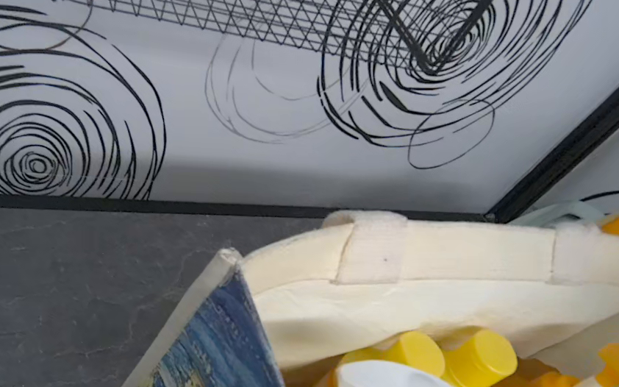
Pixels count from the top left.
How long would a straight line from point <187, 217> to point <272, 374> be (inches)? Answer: 18.4
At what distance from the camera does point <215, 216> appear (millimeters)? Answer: 629
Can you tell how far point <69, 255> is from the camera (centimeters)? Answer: 48.5
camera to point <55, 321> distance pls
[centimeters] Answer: 43.0
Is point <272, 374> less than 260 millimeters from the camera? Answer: yes
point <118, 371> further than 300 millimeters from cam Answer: yes
